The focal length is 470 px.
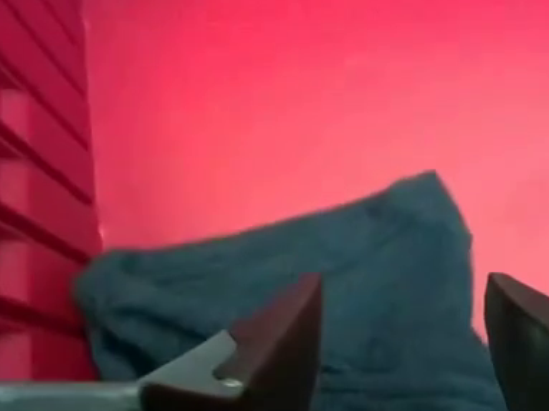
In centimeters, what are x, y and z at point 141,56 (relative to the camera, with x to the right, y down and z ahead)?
(-6.9, -7.9, 26.2)

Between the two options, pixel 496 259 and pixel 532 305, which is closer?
pixel 532 305

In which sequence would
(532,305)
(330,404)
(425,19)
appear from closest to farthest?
(532,305)
(330,404)
(425,19)

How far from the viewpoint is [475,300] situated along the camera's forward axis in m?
0.197

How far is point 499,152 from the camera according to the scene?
0.735ft

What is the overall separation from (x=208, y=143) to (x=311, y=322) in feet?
0.546

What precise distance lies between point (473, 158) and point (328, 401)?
0.137 meters

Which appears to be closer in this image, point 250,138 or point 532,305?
point 532,305

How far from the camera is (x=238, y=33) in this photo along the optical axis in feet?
0.861

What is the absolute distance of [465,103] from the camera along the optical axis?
9.27 inches

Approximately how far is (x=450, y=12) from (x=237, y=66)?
0.124 meters

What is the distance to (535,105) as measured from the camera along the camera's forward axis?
0.754ft

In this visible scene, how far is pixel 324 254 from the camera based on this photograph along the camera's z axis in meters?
0.211

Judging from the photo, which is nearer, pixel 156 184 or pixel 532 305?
pixel 532 305

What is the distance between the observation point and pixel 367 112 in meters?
0.240

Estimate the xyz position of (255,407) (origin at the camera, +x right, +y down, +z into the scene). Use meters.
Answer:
(-0.002, 0.027, 0.062)

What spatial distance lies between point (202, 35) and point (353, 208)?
13.0 cm

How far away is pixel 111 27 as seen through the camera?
26.8 cm

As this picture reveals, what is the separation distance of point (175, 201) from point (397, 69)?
0.135 meters

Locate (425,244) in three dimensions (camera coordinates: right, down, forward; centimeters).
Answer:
(7.0, 1.8, 20.7)

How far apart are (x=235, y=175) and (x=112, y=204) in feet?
0.194

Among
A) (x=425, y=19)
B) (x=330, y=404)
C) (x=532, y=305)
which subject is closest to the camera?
(x=532, y=305)

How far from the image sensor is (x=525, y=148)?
22.3cm
